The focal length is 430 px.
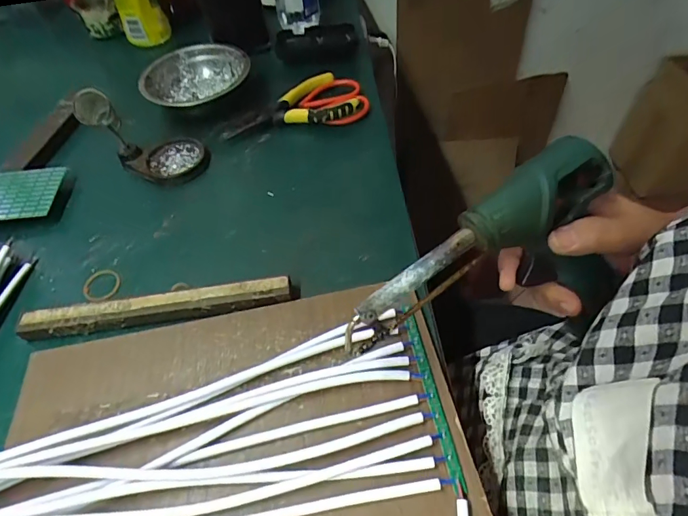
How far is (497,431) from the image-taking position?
327mm

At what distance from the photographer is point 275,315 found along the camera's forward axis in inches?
13.25

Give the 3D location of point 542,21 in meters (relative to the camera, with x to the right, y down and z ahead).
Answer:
(0.304, -0.362, 0.659)

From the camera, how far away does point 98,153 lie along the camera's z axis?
465 mm

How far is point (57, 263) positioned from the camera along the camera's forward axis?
1.292 feet

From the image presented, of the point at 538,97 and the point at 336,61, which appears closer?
the point at 336,61

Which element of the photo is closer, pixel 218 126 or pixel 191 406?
pixel 191 406

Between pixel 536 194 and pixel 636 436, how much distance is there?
5.20 inches

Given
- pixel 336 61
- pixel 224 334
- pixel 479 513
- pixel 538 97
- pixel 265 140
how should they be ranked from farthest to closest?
pixel 538 97 → pixel 336 61 → pixel 265 140 → pixel 224 334 → pixel 479 513

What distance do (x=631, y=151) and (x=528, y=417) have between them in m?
0.859

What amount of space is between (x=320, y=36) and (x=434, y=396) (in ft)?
1.422

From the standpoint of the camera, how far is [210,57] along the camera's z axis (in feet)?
1.711

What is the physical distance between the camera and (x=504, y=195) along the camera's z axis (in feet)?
0.821

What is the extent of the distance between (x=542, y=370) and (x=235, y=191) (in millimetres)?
312

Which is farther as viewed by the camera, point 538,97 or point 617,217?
point 538,97

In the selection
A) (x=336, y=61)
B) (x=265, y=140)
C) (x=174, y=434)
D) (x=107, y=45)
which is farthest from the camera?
(x=107, y=45)

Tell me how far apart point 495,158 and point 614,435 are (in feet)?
2.694

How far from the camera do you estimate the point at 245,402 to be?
0.958 feet

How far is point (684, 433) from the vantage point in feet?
0.530

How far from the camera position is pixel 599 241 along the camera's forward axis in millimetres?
257

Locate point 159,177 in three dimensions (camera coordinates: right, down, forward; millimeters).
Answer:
(-189, -83, 443)

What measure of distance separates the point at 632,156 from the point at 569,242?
0.868 m

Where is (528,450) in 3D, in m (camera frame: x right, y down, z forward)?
(0.127, 0.132, 0.297)
